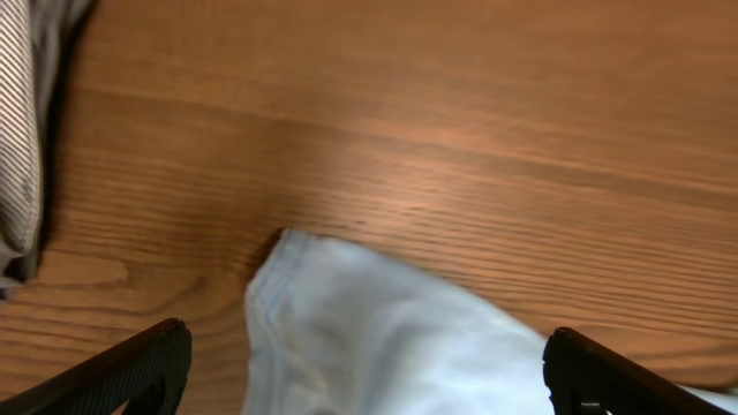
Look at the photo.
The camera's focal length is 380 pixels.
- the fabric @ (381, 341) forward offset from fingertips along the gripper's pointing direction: 88 millimeters.
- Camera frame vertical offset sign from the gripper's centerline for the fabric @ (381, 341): Down.
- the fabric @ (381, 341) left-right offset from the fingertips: 7 millimeters to the right.
